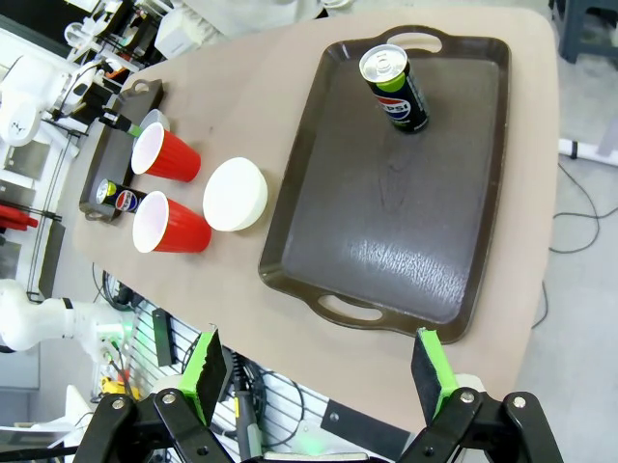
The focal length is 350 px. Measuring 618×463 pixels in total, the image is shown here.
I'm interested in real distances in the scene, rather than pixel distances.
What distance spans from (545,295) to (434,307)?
89.8 centimetres

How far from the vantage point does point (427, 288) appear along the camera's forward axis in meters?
0.383

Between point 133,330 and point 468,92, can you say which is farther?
point 133,330

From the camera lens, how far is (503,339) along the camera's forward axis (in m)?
0.328

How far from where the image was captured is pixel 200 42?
2534 millimetres

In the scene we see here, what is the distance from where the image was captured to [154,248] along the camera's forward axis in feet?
1.633

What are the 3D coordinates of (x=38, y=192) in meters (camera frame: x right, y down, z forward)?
(-3.327, -0.565, 3.276)

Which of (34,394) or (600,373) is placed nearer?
(600,373)

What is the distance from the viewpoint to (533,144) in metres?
0.345

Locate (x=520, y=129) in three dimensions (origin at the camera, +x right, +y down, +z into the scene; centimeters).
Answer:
(24.8, -13.1, 35.4)

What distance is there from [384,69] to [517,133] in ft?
0.587

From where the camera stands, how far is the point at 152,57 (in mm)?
2876

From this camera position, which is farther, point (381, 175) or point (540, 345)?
point (540, 345)

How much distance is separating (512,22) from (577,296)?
96.1 centimetres

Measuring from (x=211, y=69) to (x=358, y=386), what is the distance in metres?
0.686

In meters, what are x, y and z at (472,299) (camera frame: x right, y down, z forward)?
(0.166, 0.063, 0.338)

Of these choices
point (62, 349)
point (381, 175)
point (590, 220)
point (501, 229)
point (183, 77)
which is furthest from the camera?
point (62, 349)

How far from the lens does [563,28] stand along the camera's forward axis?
1006 mm

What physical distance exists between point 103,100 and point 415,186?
2.038ft

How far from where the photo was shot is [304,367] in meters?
0.446

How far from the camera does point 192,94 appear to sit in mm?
711

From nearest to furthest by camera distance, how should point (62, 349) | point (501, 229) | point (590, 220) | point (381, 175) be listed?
point (501, 229) → point (381, 175) → point (590, 220) → point (62, 349)

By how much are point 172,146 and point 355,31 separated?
37.0 centimetres
